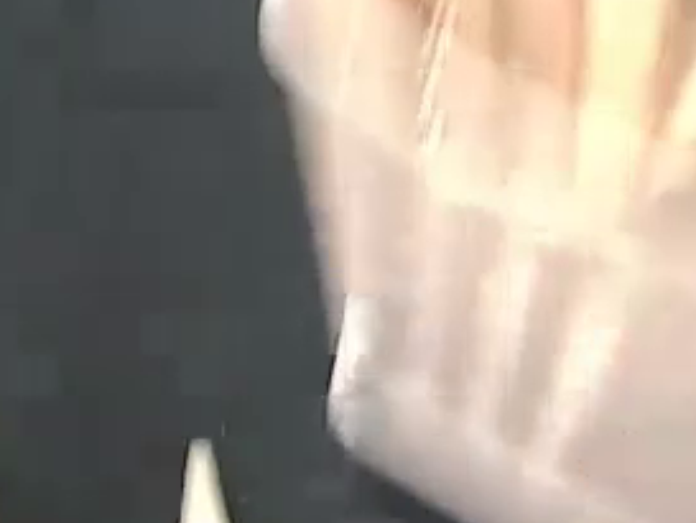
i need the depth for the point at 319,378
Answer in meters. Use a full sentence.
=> Along the camera's viewing axis, the point at 319,378 is 0.269 meters out.
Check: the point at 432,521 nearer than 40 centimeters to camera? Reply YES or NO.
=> YES
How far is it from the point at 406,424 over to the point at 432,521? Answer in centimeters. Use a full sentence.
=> The segment joining the point at 406,424 and the point at 432,521 has a length of 2.3 centimeters.
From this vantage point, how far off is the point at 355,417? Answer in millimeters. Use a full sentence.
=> The point at 355,417 lies at roughly 264 millimeters from the camera.
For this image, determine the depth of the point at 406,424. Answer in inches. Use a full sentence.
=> In this image, the depth of the point at 406,424 is roughly 10.3 inches.
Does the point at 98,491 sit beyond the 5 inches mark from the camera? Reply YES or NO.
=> YES
